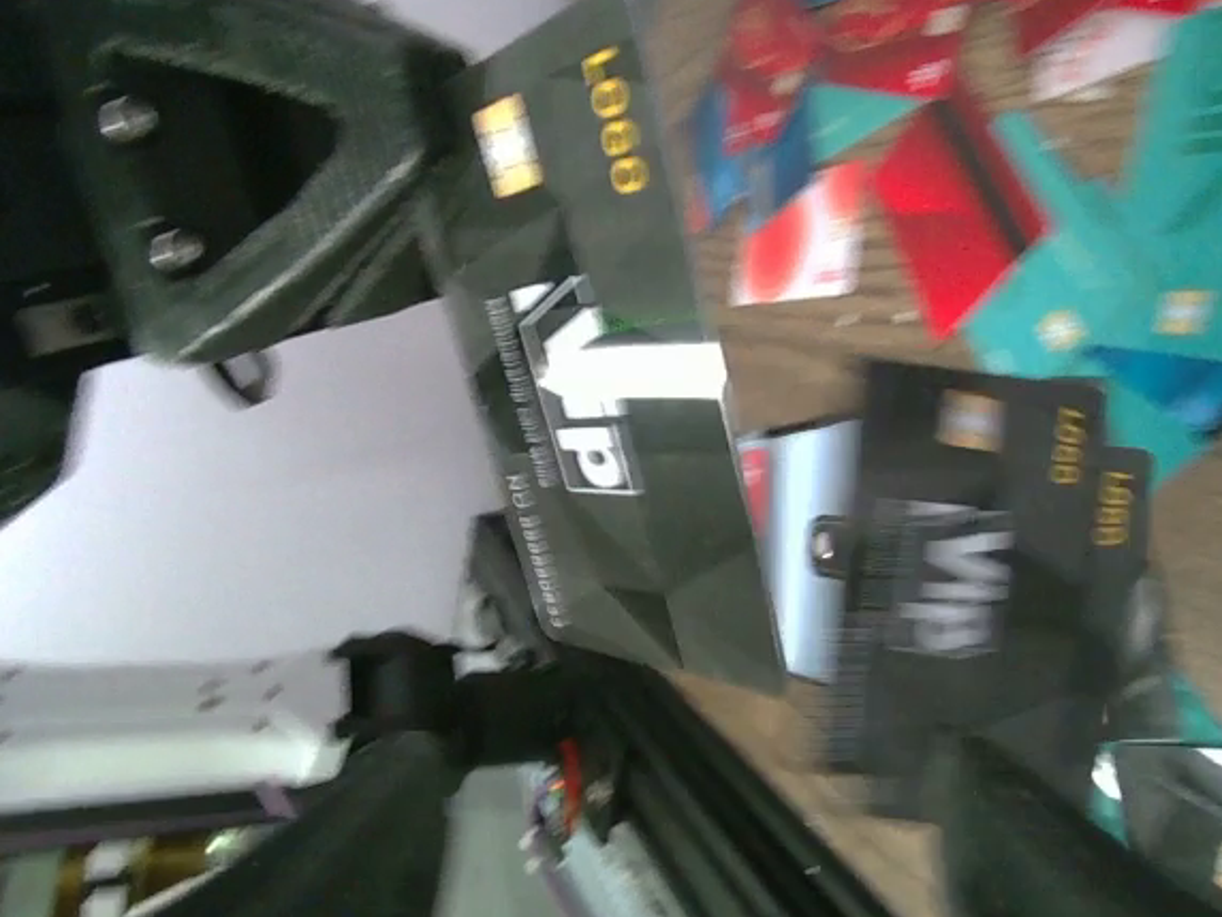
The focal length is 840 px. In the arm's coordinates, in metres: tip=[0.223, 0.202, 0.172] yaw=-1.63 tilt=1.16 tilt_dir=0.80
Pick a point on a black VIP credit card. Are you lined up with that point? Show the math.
Black VIP credit card: at (552, 240)
Where the gripper would land, going straight down: (693, 781)
Gap right in the picture ~ -0.010 m
Gap up in the picture ~ 0.068 m
Picture right, in the arm's axes = (cos(yaw), sin(yaw)) = (cos(-1.63), sin(-1.63)) = (-0.059, -0.998)
Picture up, in the arm's axes = (-sin(yaw), cos(yaw)) = (0.998, -0.059)
Move = gap right * picture right + gap up * picture up = -0.010 * (-0.059, -0.998) + 0.068 * (0.998, -0.059) = (0.068, 0.006) m
Goal = tip + move = (0.223, 0.202) + (0.068, 0.006) = (0.291, 0.208) m
Length of the move = sqrt(0.068**2 + 0.006**2) = 0.068 m
Lined up (within 0.02 m)? 0.068 >= 0.02, so no
